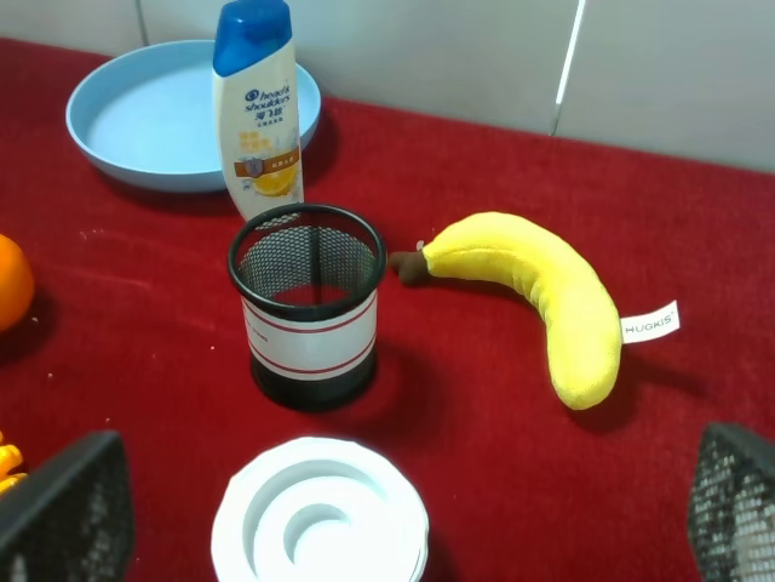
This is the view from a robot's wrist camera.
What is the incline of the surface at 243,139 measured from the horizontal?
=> 90°
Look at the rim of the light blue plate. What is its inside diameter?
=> 196 mm
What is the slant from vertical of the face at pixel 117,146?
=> 87°
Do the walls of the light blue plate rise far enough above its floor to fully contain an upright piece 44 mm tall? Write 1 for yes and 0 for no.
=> 0
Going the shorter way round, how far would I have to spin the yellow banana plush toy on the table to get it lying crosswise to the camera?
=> 50°
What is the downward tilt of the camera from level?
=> 46°
